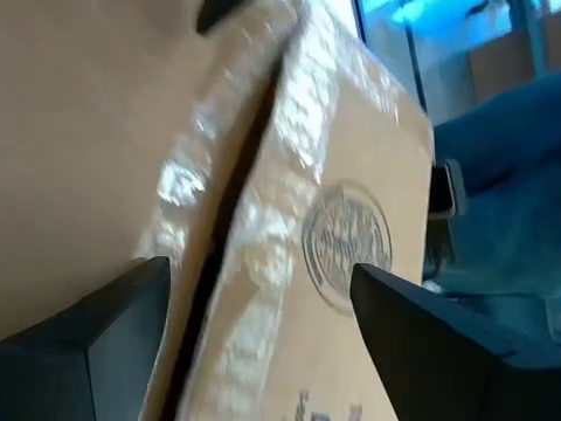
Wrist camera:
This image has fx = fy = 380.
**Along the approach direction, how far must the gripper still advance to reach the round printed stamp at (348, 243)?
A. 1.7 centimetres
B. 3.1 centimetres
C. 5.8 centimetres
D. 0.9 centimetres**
C. 5.8 centimetres

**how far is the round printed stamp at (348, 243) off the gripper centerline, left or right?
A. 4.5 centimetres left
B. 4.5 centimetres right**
B. 4.5 centimetres right

